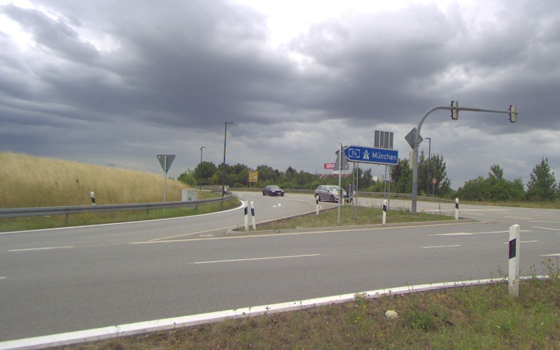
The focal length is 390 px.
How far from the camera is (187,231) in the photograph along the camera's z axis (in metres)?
12.8

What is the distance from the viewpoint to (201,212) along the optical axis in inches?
855

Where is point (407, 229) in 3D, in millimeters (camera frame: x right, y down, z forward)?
(4488, 1848, 13302)

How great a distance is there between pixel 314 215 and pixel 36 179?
16702mm

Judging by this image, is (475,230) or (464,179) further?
(464,179)

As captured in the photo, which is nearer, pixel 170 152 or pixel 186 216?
pixel 186 216

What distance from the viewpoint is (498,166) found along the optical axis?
4360cm

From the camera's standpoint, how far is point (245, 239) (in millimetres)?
11094

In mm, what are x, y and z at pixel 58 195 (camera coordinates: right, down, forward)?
(-11246, 1056, 20794)

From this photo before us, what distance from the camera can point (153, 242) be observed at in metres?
10.7

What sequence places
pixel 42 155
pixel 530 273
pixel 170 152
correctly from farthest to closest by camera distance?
1. pixel 42 155
2. pixel 170 152
3. pixel 530 273

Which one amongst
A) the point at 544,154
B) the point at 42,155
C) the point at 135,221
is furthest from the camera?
the point at 544,154

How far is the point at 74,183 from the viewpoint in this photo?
2369cm

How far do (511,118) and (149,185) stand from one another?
24179mm

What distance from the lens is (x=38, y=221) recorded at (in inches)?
621

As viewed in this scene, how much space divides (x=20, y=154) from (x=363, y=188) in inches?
1550

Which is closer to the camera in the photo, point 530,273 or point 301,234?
point 530,273

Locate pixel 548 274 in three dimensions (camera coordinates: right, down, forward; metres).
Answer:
(4.30, 1.52, 5.84)

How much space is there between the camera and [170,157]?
2267cm

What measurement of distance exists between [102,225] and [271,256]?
30.4 feet

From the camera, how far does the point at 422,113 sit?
2053cm

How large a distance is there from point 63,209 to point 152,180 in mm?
13937

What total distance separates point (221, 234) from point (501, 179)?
42397mm
